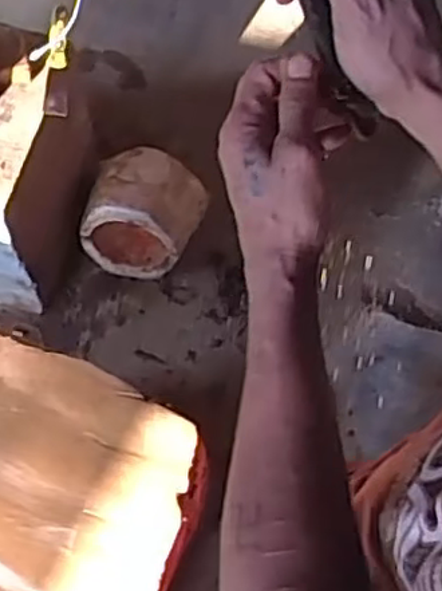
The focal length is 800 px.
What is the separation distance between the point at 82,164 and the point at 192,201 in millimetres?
324

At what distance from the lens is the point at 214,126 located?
1.726 metres

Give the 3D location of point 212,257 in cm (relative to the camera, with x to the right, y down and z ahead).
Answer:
(-1.9, -7.4, 157.3)

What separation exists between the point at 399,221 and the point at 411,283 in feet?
0.423

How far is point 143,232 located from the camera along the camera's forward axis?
1482 mm

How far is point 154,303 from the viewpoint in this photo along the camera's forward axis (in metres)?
1.538

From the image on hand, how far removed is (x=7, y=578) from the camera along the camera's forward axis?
74.8cm

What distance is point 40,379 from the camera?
0.805m

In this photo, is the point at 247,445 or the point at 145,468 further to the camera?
the point at 145,468

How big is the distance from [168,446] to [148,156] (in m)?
0.811

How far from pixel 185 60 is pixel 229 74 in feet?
0.347

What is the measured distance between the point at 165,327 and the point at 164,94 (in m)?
0.528

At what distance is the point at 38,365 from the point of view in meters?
0.809

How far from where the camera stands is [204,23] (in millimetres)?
1831

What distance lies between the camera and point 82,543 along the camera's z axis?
753mm

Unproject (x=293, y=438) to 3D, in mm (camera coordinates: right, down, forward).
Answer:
(38, 75, 423)

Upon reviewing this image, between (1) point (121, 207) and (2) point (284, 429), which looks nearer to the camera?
(2) point (284, 429)

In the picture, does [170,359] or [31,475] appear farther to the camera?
[170,359]

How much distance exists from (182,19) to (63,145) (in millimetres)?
453

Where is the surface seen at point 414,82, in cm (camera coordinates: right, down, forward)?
(10.7, -11.8, 45.1)

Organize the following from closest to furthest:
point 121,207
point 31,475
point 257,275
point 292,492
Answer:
point 292,492 < point 257,275 < point 31,475 < point 121,207

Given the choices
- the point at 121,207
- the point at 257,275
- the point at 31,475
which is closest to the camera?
the point at 257,275

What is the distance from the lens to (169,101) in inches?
66.96
